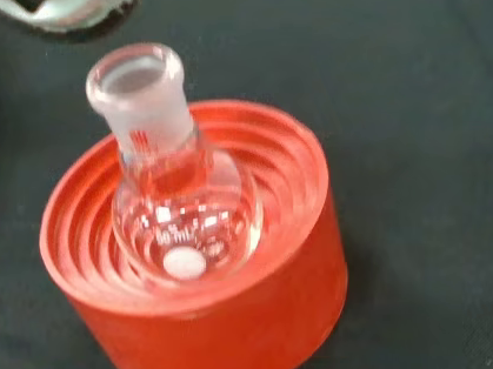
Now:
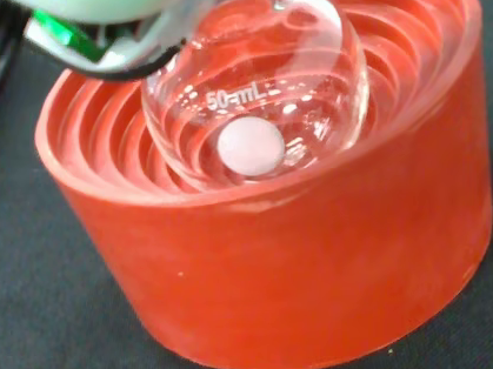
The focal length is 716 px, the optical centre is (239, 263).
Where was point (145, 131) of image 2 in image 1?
[112, 233]
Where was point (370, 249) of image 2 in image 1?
[258, 331]
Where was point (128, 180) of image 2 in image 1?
[103, 276]
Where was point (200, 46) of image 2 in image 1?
[152, 193]
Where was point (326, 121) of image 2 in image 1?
[234, 243]
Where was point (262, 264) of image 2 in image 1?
[192, 343]
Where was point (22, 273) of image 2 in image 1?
[19, 316]
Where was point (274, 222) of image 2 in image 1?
[199, 322]
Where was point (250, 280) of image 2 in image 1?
[184, 351]
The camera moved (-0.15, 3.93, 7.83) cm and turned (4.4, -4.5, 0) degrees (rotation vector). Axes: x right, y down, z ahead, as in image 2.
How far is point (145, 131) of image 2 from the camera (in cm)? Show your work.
Match in image 1: (112, 233)
Lens distortion: small
Corrected for the turn = (112, 233) rotated by (-4.4, 4.5, 0) degrees = (169, 288)
Parallax in y = 288 - 131 = 157 px
Pixels from centre = 288 - 263 = 25 px
Depth = (focal length * move down - pixels from centre * move ahead) / parallax = (716 * 3.93 - 25 * 7.83) / 157 = (2813.88 - 195.75) / 157 = 2618.13 / 157 = 16.7 cm
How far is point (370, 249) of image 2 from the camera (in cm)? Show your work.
Match in image 1: (258, 331)
Lens distortion: small
Corrected for the turn = (258, 331) rotated by (-4.4, 4.5, 0) degrees = (315, 388)
Parallax in y = 388 - 249 = 139 px
Pixels from centre = 388 - 263 = 125 px
Depth = (focal length * move down - pixels from centre * move ahead) / parallax = (716 * 3.93 - 125 * 7.83) / 139 = (2813.88 - 978.75) / 139 = 1835.13 / 139 = 13.2 cm
